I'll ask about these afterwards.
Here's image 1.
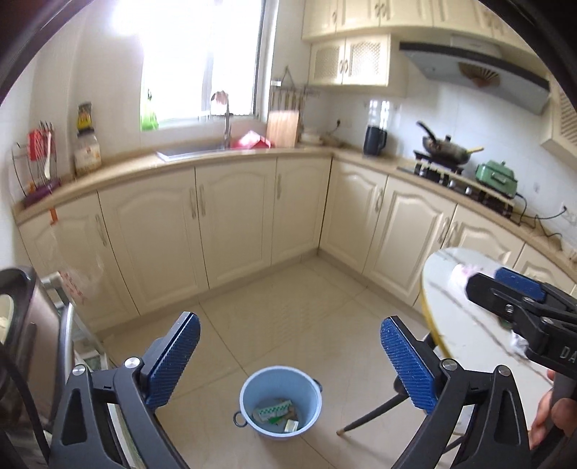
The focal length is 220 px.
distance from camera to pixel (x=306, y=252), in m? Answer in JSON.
{"estimate_m": 1.600}

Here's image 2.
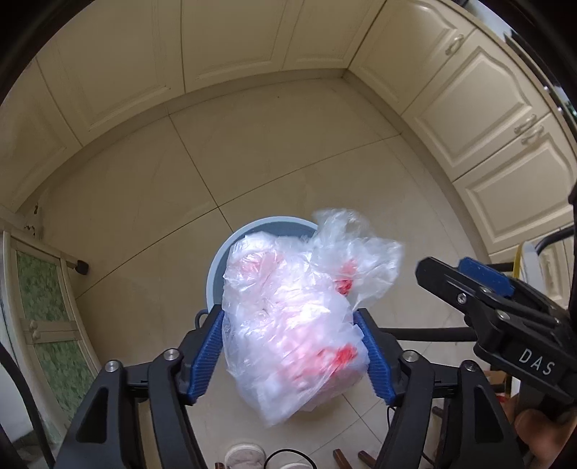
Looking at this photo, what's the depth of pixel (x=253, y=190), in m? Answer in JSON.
{"estimate_m": 0.676}

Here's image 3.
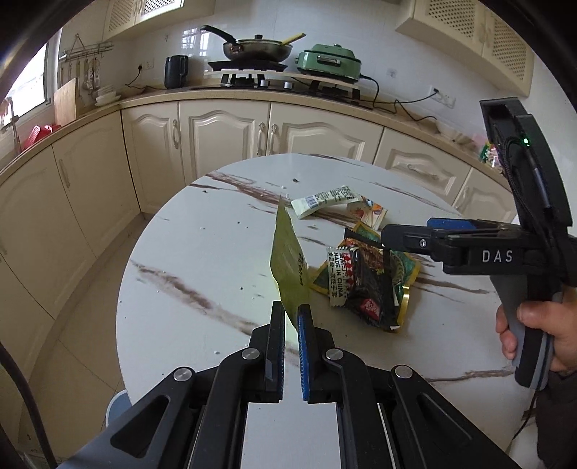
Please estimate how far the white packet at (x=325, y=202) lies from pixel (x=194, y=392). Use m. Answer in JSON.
{"estimate_m": 0.252}

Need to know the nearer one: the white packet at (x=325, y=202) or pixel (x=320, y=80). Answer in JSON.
{"estimate": "white packet at (x=325, y=202)"}

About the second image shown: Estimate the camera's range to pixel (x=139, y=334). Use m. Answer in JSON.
{"estimate_m": 0.483}

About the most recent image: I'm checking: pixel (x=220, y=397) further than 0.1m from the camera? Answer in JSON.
{"estimate": false}

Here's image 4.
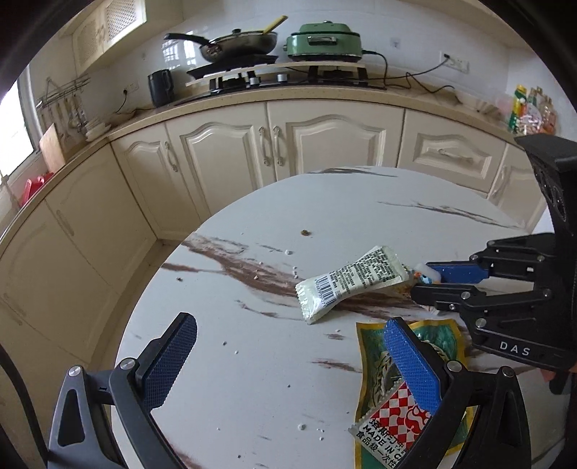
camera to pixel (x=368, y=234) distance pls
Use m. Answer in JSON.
{"estimate_m": 0.234}

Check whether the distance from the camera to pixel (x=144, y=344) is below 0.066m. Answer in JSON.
{"estimate": false}

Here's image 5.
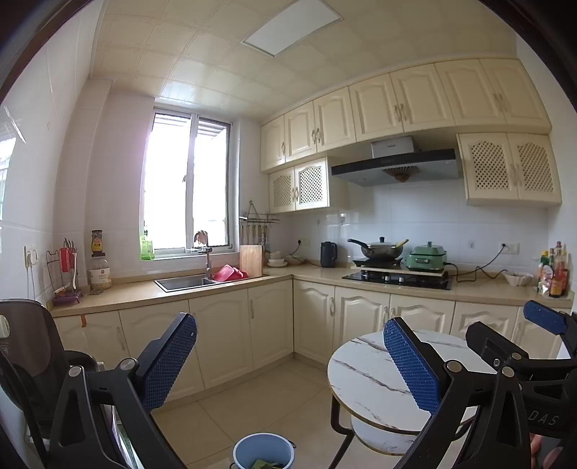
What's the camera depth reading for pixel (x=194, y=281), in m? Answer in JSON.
{"estimate_m": 1.428}

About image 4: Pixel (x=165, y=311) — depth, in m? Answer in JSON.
{"estimate_m": 0.186}

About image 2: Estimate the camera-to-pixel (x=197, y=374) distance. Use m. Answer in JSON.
{"estimate_m": 0.070}

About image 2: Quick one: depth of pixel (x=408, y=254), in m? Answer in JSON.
{"estimate_m": 0.754}

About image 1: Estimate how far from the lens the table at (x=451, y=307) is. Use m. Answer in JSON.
{"estimate_m": 0.331}

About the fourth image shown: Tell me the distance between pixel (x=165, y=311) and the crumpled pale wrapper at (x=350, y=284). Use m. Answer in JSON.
{"estimate_m": 0.163}

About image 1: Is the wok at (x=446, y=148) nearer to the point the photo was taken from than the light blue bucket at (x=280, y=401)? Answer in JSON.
{"estimate": false}

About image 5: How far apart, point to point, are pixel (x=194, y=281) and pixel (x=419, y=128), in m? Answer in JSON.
{"estimate_m": 1.774}

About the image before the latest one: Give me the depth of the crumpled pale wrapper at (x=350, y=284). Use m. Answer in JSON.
{"estimate_m": 0.165}

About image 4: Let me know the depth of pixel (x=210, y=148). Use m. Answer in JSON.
{"estimate_m": 0.696}

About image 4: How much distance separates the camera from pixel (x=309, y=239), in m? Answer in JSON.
{"estimate_m": 0.234}

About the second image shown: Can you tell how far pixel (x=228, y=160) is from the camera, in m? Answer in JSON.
{"estimate_m": 0.683}

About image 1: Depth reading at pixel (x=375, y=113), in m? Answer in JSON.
{"estimate_m": 1.420}

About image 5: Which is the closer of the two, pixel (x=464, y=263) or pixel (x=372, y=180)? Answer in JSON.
{"estimate": "pixel (x=464, y=263)"}

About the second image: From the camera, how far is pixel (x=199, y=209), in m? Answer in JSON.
{"estimate_m": 0.619}

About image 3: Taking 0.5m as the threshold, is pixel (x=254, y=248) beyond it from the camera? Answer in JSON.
{"estimate": false}

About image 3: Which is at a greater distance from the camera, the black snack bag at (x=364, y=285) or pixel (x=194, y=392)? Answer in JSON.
{"estimate": "black snack bag at (x=364, y=285)"}

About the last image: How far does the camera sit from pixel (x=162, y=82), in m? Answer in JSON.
{"estimate_m": 1.261}

